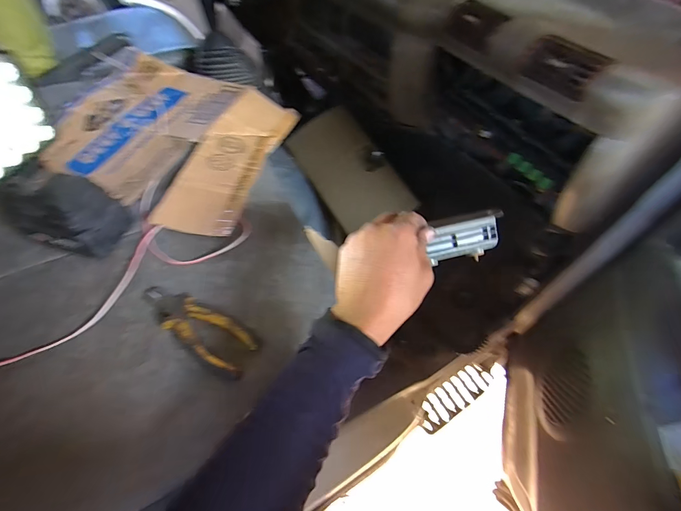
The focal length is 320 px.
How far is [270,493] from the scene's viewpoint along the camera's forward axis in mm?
246

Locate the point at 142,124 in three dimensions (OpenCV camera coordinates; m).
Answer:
(-0.371, -0.244, 0.599)

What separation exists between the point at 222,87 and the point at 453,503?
1.574 meters

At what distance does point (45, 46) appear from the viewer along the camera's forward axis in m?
0.786

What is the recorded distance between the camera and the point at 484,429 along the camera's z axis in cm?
124.2

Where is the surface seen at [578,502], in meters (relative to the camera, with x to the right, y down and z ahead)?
(0.335, 0.347, 0.450)

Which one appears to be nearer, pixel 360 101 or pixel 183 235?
pixel 183 235

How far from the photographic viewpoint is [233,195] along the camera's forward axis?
1.693 feet

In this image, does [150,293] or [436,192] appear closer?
[150,293]

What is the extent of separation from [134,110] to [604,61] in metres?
0.771

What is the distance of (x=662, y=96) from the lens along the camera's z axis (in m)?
0.381

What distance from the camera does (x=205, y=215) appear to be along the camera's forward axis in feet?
1.570

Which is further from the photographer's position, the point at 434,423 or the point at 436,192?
the point at 434,423

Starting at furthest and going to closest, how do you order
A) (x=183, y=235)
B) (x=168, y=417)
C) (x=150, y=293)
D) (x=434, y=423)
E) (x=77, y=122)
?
(x=434, y=423) > (x=77, y=122) > (x=183, y=235) > (x=150, y=293) > (x=168, y=417)

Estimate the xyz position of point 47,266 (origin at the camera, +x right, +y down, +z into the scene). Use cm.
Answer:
(-38.4, 1.5, 42.0)

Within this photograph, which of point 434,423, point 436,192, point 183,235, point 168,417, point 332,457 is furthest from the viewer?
point 434,423

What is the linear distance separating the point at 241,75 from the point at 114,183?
50.7 centimetres

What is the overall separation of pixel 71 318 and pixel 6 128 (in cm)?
21.3

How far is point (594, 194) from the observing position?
532mm

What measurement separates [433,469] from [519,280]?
3.103ft

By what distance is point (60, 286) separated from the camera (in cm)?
40.4

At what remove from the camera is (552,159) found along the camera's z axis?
0.588m

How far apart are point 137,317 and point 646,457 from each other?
622mm
